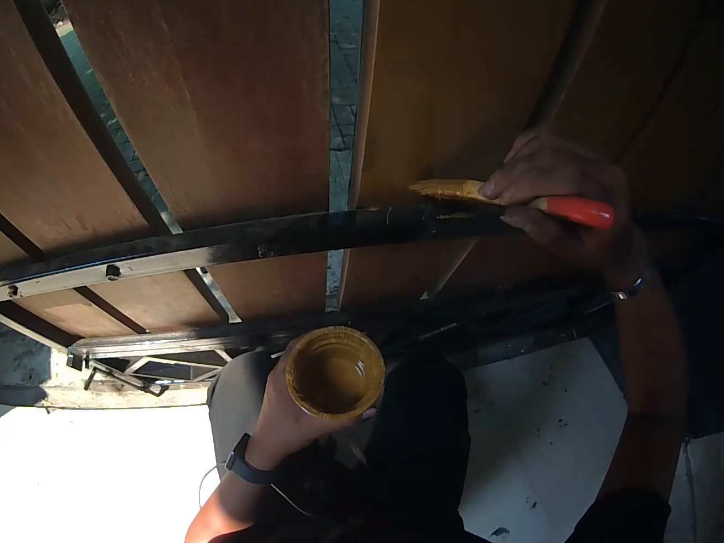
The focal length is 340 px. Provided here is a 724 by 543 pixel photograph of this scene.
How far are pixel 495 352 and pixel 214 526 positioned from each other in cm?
88.9

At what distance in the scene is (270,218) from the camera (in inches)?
11.61

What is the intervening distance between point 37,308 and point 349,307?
0.489 metres

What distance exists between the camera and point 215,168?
22.5 cm

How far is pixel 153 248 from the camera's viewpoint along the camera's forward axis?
0.887 ft

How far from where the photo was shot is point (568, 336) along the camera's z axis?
1.026 meters

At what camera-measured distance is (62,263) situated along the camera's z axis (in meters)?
0.244

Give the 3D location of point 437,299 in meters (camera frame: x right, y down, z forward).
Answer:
(0.129, 0.046, 0.570)

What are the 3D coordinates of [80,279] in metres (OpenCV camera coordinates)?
(-0.289, 0.004, 0.262)

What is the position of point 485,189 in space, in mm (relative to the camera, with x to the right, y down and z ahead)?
(78, -51, 198)

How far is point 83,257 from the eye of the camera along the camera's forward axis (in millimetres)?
251

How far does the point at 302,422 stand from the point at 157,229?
235mm

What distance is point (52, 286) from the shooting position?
25.3 cm

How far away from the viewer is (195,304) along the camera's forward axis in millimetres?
415

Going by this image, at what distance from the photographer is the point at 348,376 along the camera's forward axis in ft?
1.151

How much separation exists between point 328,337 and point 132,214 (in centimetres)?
21.7

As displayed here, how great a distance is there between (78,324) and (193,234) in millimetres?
337
